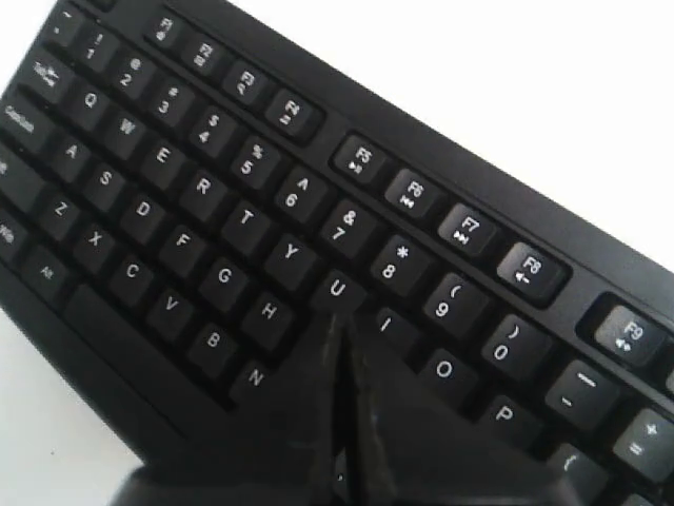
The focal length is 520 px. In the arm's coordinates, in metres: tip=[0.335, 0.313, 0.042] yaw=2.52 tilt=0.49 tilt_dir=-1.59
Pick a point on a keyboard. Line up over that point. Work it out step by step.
Keyboard: at (206, 190)
Where the gripper would land: (371, 352)
Offset right in the image ~ -0.057 m
Offset up in the image ~ 0.048 m
Image right, in the arm's axes = (cos(yaw), sin(yaw)) = (cos(2.52), sin(2.52)) = (-0.813, 0.582)
Image up, in the arm's axes = (-sin(yaw), cos(yaw)) = (-0.582, -0.813)
Move = offset right * image right + offset up * image up = -0.057 * (-0.813, 0.582) + 0.048 * (-0.582, -0.813) = (0.018, -0.072) m
Goal = tip + move = (0.335, 0.313) + (0.018, -0.072) = (0.353, 0.241) m
Length of the move = sqrt(0.018**2 + (-0.072)**2) = 0.074 m
Lined up to begin with (within 0.02 m)? 0.074 >= 0.02, so no
